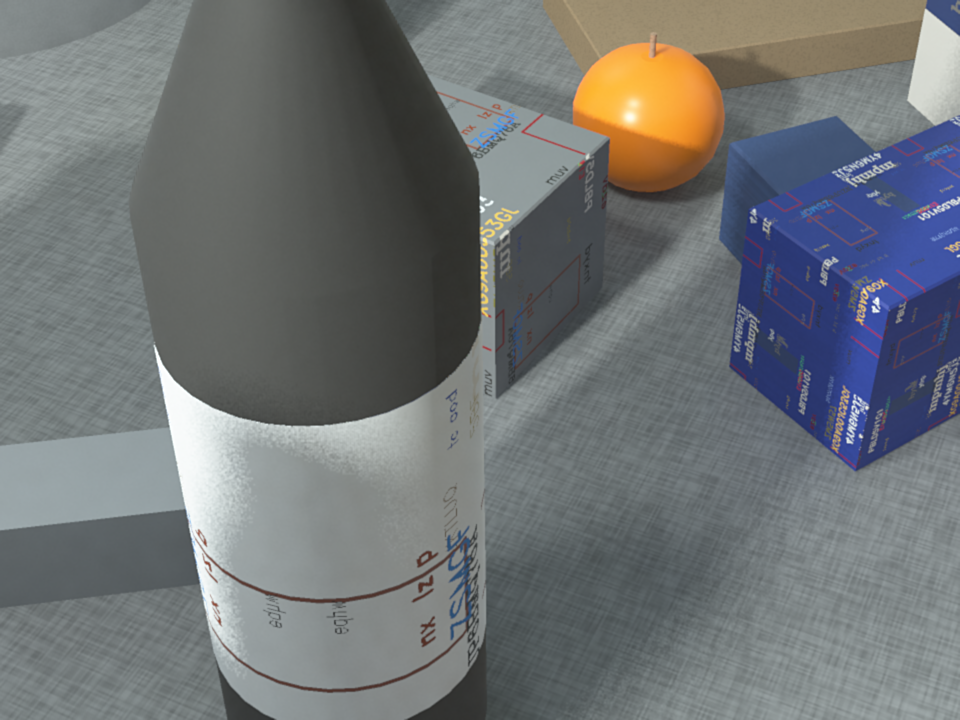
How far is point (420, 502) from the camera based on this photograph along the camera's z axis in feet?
1.207

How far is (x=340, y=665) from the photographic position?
0.395 m

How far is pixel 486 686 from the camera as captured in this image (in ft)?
1.506

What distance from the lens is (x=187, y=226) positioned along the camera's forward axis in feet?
1.048

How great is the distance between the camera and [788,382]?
0.550 metres

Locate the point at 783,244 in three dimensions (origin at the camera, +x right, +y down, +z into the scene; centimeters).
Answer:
(10.0, -3.8, 52.2)

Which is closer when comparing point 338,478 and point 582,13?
point 338,478

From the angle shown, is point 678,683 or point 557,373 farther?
point 557,373

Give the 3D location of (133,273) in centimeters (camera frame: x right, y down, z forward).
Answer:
(-13.6, -3.4, 62.4)

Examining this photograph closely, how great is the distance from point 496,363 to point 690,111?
14.3 cm

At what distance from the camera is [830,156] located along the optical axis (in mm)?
595

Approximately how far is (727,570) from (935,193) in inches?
5.78

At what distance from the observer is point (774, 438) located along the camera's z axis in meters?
0.551

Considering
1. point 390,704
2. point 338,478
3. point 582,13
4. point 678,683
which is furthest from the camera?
point 582,13

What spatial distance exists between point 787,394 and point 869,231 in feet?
0.219

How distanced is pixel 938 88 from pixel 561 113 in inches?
6.42

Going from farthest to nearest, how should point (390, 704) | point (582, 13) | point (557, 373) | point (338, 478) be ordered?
point (582, 13), point (557, 373), point (390, 704), point (338, 478)

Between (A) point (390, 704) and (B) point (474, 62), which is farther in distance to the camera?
(B) point (474, 62)

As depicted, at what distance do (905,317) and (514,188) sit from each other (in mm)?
137

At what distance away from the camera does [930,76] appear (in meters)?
0.689

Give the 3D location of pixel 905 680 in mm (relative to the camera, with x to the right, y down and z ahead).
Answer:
(127, 95, 473)

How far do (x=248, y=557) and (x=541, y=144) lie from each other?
238 millimetres

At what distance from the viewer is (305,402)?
33.6 cm
